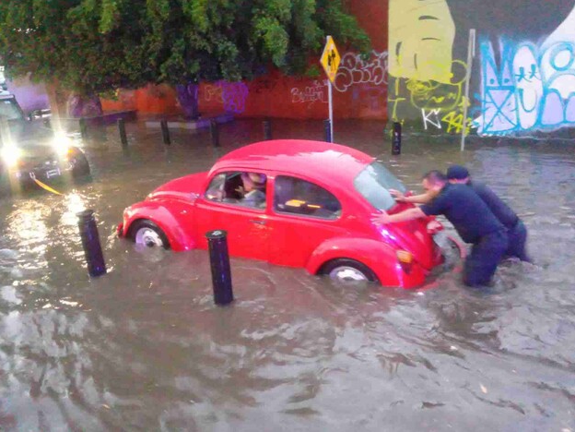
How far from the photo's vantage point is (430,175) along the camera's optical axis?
17.4ft

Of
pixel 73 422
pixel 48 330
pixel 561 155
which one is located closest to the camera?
pixel 73 422

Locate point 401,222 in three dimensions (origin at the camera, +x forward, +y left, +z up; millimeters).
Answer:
(5214, -1146, -61)

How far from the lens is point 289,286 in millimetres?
5523

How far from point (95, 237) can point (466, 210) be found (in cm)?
410

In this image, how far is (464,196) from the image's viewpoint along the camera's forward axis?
4987 mm

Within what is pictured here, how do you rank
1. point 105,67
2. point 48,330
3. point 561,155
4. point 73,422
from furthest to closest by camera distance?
point 105,67 → point 561,155 → point 48,330 → point 73,422

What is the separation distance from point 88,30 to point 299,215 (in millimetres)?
10130

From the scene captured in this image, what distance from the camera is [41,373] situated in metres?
4.44

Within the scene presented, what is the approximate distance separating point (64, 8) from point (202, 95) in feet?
28.6

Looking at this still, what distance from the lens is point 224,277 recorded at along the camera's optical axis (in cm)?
516

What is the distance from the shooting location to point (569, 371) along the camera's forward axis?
400 cm

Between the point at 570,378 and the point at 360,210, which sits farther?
the point at 360,210

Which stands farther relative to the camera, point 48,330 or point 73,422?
point 48,330

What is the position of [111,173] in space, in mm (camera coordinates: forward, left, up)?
(11848, 4035, 979)

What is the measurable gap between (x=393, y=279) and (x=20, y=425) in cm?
335

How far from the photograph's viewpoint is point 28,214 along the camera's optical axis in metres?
8.99

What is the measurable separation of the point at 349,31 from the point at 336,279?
10.8 meters

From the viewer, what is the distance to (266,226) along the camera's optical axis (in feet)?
18.5

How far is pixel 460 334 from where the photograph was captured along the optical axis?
4.58 m

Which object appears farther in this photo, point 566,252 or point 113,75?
point 113,75

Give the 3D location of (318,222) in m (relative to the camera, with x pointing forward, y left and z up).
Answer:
(5.35, -0.32, -0.07)

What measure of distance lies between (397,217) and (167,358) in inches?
99.2
